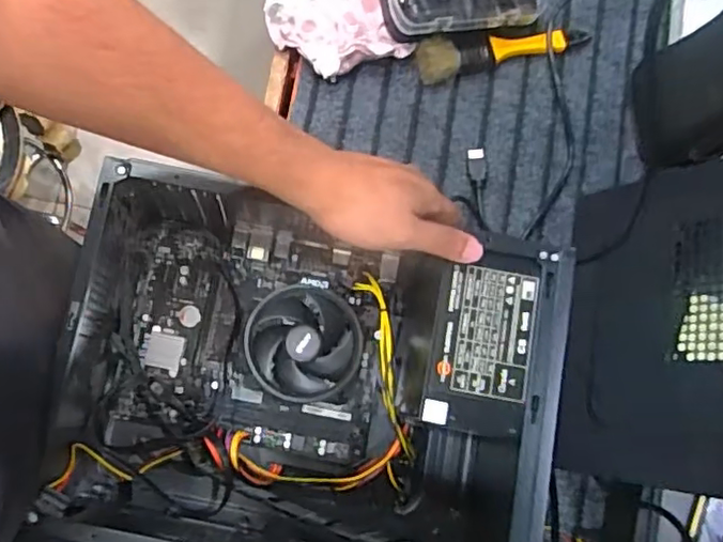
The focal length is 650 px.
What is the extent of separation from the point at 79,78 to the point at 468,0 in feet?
1.585

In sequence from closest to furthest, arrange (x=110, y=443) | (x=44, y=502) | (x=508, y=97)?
1. (x=44, y=502)
2. (x=110, y=443)
3. (x=508, y=97)

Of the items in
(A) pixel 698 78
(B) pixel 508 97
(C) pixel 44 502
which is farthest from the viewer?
(B) pixel 508 97

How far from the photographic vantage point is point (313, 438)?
57.8 cm

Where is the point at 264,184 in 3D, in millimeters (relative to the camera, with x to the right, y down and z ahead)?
(-63, -55, 411)

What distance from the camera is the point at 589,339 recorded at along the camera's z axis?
0.614 metres

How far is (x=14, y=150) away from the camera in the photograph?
94.6cm

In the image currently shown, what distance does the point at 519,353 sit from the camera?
0.477 m

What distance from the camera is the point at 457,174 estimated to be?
0.670m

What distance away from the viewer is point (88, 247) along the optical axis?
451 millimetres

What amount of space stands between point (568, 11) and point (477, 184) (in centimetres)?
22.3

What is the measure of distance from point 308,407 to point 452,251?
0.212 metres

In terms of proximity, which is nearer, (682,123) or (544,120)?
(682,123)

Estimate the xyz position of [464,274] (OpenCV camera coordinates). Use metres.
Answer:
(0.072, 0.003, 0.482)

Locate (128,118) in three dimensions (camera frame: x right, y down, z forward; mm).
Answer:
(-123, -81, 332)

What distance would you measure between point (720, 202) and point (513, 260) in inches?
7.78

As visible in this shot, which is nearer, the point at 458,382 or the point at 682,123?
the point at 458,382

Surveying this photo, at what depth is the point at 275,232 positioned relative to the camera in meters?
0.594

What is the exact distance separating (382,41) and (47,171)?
0.963 meters

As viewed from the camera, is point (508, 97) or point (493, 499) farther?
point (508, 97)

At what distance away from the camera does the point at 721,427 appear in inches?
19.47

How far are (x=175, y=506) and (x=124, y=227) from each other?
9.84 inches

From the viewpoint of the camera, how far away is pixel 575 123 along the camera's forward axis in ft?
2.329
